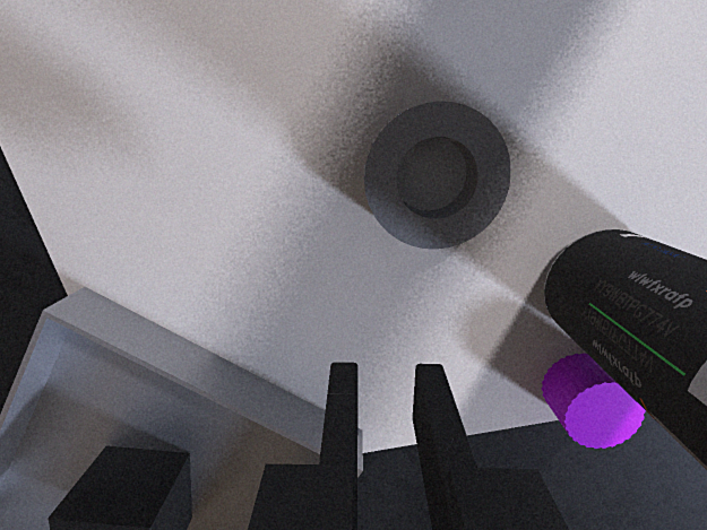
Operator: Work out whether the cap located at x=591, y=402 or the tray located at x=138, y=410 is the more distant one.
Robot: The tray
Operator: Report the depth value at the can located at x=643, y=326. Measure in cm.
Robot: About 13.1 cm
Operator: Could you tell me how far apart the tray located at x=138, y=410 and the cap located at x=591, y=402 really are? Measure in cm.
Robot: About 22.0 cm
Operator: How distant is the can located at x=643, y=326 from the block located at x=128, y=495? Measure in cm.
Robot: About 22.5 cm
